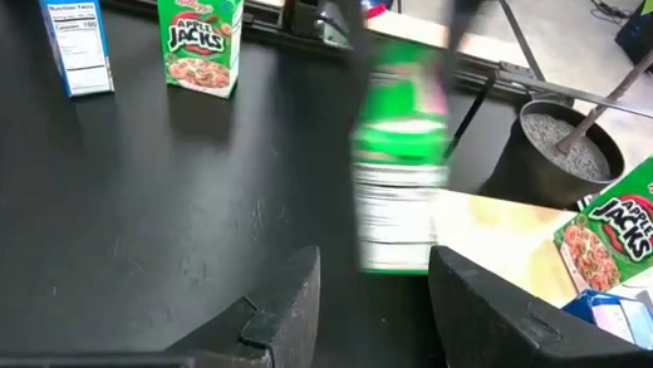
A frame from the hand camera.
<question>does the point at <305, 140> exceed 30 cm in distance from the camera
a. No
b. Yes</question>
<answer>b</answer>
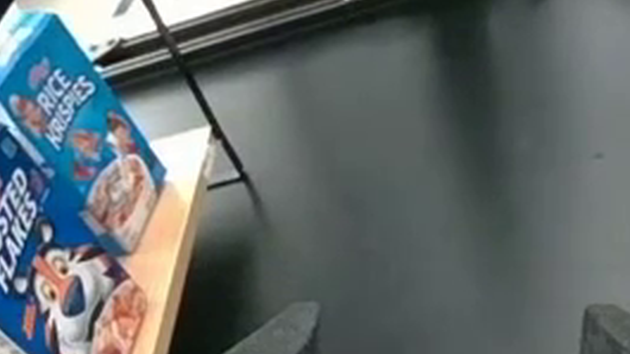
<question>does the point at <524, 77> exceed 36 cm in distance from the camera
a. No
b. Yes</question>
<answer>b</answer>
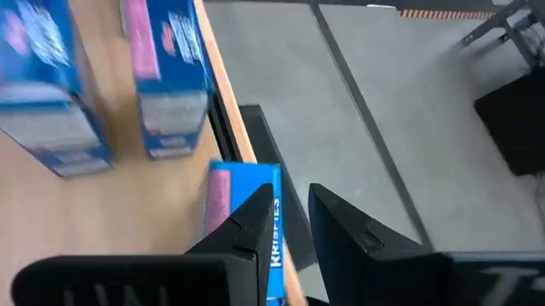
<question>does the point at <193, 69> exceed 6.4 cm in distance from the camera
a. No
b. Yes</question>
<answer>b</answer>
